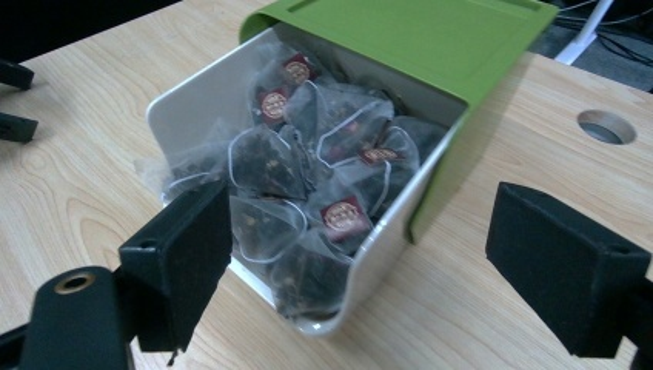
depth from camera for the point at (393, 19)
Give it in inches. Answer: Somewhere near 7.9 inches.
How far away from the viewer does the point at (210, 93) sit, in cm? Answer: Roughly 19.6 centimetres from the viewpoint.
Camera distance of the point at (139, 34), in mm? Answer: 439 millimetres or so.
